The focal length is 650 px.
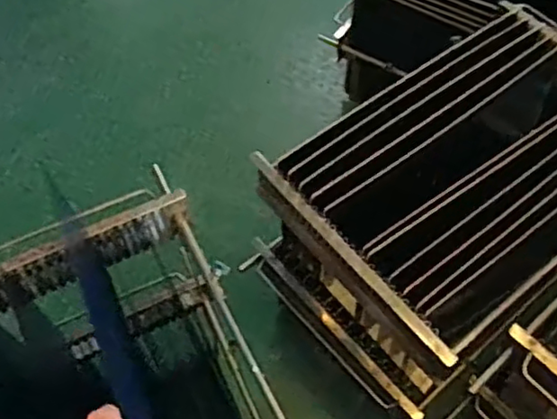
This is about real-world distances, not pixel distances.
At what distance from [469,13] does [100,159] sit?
1016mm

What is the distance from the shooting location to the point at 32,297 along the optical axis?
955mm

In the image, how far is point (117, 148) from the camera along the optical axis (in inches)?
68.34

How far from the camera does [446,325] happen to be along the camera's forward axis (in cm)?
119.3

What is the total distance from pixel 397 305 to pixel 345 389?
1.967ft

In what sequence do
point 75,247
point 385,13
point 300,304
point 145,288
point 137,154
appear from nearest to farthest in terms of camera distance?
1. point 75,247
2. point 145,288
3. point 300,304
4. point 385,13
5. point 137,154

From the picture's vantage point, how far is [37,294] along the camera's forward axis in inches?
37.65

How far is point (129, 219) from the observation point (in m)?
0.962

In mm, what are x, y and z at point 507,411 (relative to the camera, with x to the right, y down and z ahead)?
(369, 325, 1037)

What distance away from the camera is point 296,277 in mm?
1154

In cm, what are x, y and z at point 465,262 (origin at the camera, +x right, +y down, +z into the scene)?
(24.8, 7.0, 84.9)

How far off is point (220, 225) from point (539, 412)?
0.851 meters

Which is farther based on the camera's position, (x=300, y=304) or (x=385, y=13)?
(x=385, y=13)

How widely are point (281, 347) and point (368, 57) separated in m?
0.735

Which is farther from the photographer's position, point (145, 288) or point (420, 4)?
point (420, 4)

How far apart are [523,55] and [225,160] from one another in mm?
777

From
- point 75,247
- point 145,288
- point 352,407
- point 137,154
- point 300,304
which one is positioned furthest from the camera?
point 137,154

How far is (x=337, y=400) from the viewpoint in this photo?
136.9 centimetres

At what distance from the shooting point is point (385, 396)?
3.588 ft

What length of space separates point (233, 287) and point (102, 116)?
0.649m

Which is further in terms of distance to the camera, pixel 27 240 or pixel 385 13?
pixel 385 13

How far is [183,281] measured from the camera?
45.67 inches

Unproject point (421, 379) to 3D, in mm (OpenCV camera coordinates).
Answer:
(226, 268, 1025)
